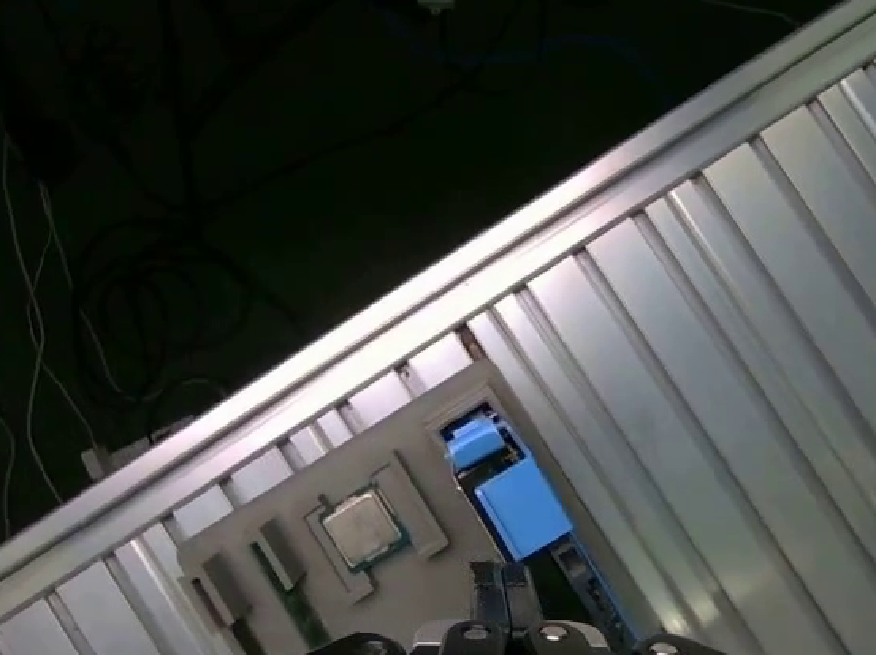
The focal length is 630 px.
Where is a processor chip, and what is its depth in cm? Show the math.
Pixel: (363, 530)
Edge pixels: (336, 545), (390, 512)
Size in the image = √((390 - 336)² + (545 - 512)²) = 63 px
Real size ≈ 3.4 cm
Depth = focal length · real size / size in the image = 630 · 3.4 / 63 = 34.0 cm
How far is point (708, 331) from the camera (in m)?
0.353
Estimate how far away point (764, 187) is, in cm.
35.4
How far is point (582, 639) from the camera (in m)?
0.111
